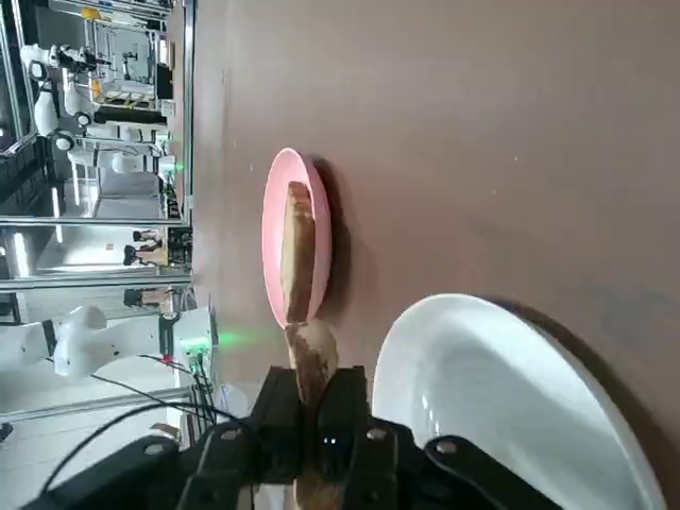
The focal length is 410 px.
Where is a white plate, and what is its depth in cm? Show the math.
Location: (463, 371)
Endpoints: (384, 343), (645, 456)
Size in the image = √((645 − 384)² + (456 − 343)²) = 284 px
Real size ≈ 15.0 cm
Depth = focal length × real size / size in the image = 410 × 15.0 / 284 = 21.7 cm
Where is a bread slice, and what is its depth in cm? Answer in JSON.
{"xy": [299, 249], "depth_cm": 34.4}
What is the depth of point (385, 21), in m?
0.30
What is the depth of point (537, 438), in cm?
18.4
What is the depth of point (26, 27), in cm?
482.6
